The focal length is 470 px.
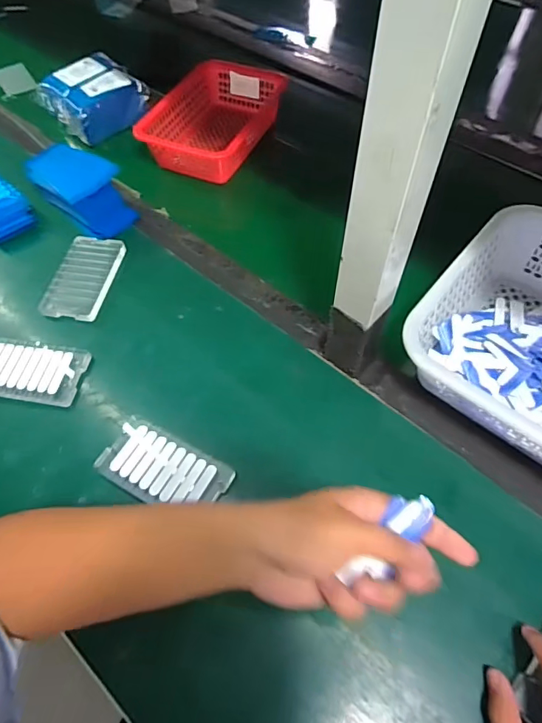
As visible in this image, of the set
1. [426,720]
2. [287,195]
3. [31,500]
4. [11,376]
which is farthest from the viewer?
[287,195]

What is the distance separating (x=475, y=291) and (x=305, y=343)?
212 mm

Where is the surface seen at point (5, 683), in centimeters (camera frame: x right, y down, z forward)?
(-16.6, 20.1, 29.0)

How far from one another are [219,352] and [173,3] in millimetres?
915

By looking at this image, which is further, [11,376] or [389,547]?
[11,376]

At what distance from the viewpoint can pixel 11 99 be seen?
812mm

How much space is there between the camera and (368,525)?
30.0cm

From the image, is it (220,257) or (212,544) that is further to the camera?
(220,257)

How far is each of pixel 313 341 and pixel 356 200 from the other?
8.67 inches

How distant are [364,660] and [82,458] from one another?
1.031 ft

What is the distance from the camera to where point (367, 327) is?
420 mm

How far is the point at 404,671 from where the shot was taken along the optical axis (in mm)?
368

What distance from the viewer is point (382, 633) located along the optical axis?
0.38m

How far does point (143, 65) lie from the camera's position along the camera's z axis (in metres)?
0.91

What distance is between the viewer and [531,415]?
0.46 metres

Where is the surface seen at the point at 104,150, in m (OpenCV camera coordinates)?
(-0.272, -0.345, 0.760)

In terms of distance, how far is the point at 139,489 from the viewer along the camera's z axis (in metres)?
0.44

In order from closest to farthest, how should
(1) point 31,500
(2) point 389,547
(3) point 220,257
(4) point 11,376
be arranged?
(2) point 389,547 < (1) point 31,500 < (4) point 11,376 < (3) point 220,257

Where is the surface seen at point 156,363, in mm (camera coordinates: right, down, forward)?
(-127, 2, 517)

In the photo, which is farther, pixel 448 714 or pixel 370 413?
pixel 370 413

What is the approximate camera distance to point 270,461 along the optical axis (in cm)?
46.0

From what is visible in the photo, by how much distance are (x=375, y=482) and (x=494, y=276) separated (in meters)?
0.30
